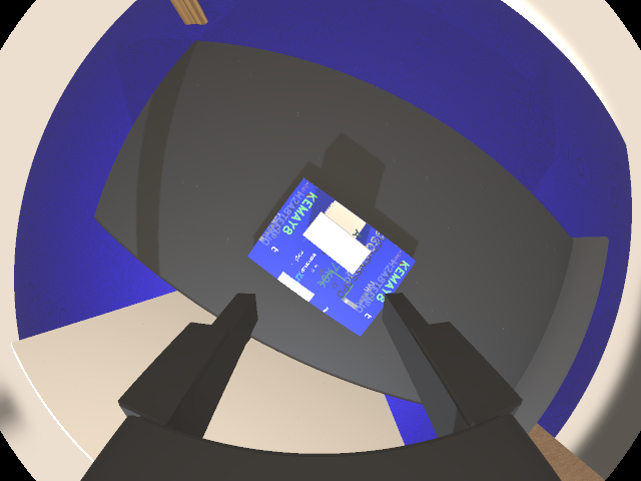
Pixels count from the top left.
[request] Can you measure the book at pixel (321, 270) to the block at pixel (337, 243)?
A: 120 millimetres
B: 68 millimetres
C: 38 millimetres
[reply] B
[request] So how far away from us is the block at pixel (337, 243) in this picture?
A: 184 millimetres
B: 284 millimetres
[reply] B
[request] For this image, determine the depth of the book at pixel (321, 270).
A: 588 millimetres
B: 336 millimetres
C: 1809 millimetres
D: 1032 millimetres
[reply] B
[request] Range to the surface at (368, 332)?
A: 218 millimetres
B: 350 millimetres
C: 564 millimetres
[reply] B
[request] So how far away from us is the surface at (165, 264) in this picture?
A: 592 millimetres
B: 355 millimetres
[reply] B
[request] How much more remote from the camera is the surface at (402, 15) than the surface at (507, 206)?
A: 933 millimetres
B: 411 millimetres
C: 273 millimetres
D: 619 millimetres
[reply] A
